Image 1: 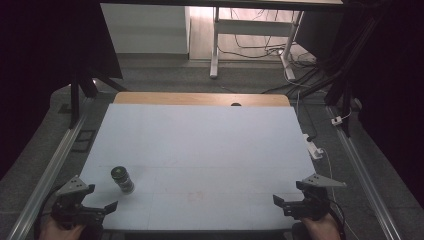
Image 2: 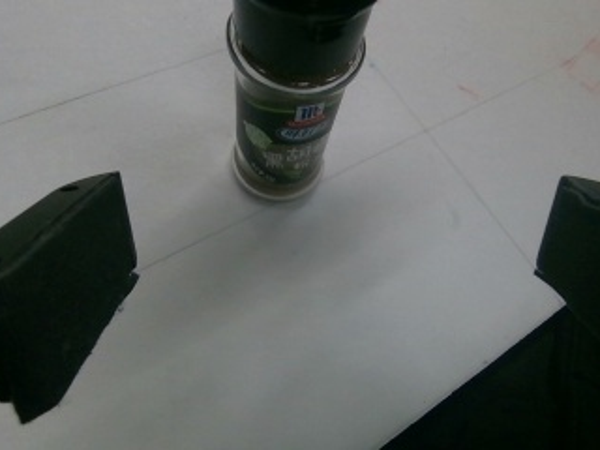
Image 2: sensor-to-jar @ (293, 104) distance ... 12.4 centimetres
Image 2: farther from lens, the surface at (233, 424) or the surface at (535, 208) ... the surface at (535, 208)
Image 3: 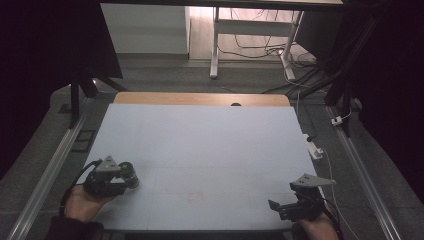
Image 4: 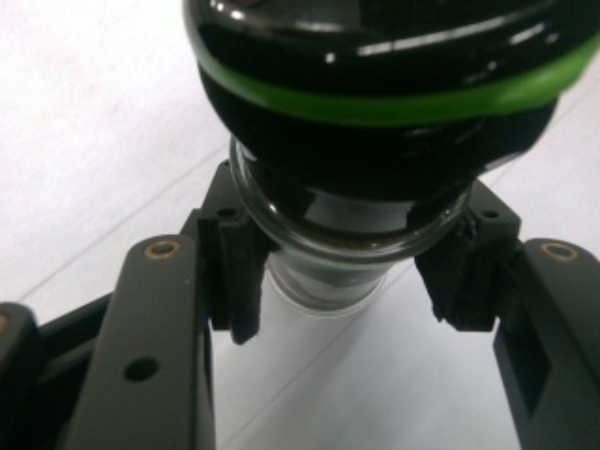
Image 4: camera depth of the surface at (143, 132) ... 18.5 centimetres
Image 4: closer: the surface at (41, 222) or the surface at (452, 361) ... the surface at (452, 361)
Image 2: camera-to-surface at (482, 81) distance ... 23.2 centimetres
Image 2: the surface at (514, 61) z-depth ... 24.2 centimetres
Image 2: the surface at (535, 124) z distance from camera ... 22.4 centimetres
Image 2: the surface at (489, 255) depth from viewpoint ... 18.9 centimetres
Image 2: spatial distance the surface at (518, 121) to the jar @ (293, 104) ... 16.1 centimetres
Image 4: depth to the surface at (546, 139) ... 17.8 centimetres
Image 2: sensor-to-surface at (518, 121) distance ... 22.4 centimetres
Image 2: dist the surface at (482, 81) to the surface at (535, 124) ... 3.8 centimetres
